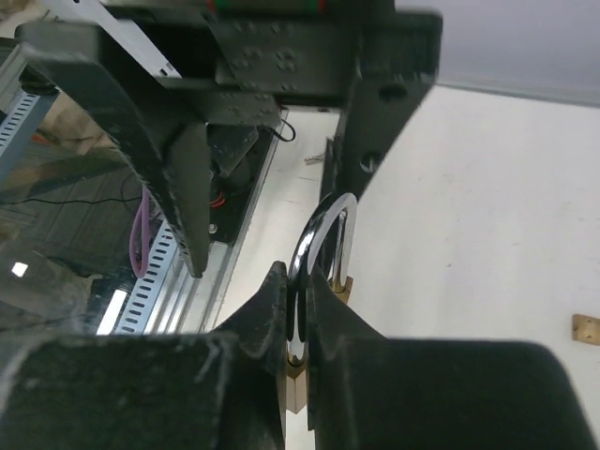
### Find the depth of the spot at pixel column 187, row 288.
About 49.1 cm

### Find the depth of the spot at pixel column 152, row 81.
About 12.3 cm

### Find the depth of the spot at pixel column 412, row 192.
About 51.0 cm

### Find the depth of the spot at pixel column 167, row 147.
About 13.7 cm

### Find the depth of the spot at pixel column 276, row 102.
About 15.0 cm

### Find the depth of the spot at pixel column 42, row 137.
About 83.4 cm

